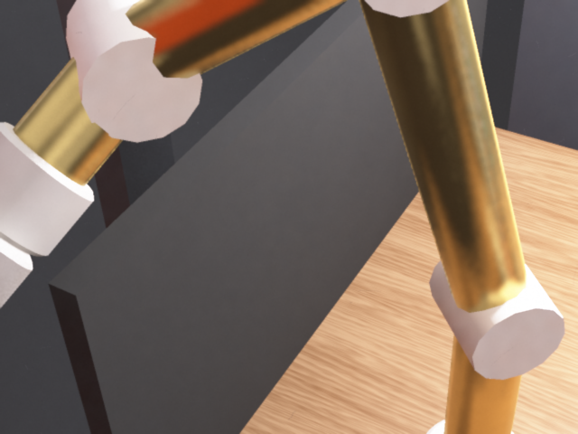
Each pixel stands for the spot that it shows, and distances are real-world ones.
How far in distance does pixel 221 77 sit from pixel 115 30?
2.361 m

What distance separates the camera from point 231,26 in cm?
46.7

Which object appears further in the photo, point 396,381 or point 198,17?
point 396,381

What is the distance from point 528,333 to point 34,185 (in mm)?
308

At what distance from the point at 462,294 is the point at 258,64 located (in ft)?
7.691

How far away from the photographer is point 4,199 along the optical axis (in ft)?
1.626

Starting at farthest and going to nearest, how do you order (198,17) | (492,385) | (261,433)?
(261,433), (492,385), (198,17)

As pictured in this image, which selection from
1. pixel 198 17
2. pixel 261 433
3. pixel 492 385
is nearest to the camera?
pixel 198 17

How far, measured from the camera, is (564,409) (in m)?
0.808

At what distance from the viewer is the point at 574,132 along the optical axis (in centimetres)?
131.2

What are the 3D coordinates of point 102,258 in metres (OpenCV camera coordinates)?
(-0.107, 0.024, 0.559)

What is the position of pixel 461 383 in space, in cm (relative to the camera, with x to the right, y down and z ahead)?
(11.6, 11.2, 65.7)

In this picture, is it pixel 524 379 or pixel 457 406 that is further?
pixel 524 379

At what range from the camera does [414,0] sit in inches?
16.67

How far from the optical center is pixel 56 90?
51.1cm

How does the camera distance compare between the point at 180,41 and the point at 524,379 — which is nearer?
the point at 180,41

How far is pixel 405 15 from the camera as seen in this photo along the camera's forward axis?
42.7 cm

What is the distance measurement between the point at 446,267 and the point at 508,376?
94mm

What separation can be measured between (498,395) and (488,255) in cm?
13.7

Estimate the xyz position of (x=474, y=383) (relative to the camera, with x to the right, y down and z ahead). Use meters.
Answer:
(0.123, 0.111, 0.648)

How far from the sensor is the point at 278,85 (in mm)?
686

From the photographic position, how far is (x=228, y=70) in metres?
2.855

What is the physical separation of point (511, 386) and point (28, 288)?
171.8cm
